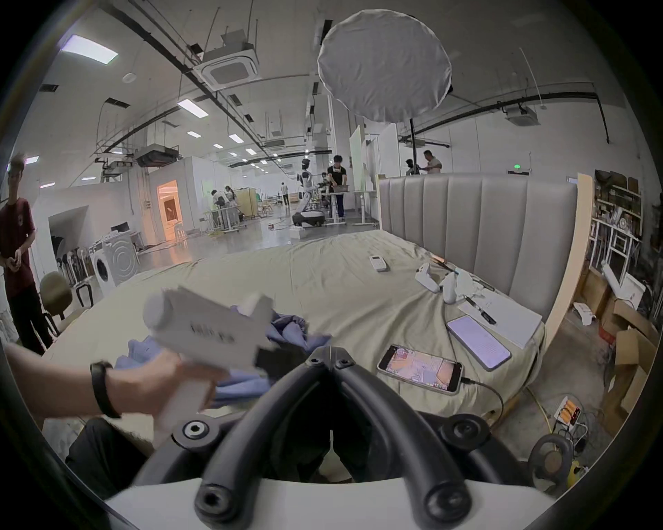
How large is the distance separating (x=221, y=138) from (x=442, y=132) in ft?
30.985

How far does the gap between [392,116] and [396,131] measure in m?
1.556

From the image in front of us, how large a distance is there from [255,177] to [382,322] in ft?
25.837

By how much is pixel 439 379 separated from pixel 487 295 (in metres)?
0.331

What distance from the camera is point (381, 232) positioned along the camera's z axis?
121.4cm

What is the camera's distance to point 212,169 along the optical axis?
636.3cm

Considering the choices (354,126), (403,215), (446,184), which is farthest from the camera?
(354,126)

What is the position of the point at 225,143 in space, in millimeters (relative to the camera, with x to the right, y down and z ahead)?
(-4186, -4789, 6017)

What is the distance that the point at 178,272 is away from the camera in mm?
921

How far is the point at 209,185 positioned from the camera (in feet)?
20.639

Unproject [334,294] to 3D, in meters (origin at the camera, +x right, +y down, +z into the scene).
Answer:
(0.010, 0.087, 0.582)

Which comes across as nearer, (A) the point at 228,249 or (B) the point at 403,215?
(B) the point at 403,215

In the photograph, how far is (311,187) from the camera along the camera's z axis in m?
3.971

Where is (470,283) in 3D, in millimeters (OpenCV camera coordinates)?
(395, 51, 468)

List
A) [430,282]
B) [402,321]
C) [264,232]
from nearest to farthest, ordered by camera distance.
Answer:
1. [402,321]
2. [430,282]
3. [264,232]

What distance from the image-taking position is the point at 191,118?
4537 mm

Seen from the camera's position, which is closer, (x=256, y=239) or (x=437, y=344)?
(x=437, y=344)

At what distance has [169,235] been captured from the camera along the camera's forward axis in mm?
5780

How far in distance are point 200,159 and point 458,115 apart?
34.236 ft

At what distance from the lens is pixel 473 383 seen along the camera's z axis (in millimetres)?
234

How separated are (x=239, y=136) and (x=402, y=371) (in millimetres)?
8525

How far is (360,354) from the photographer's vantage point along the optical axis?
1.170 ft

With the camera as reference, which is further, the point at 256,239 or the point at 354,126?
the point at 354,126
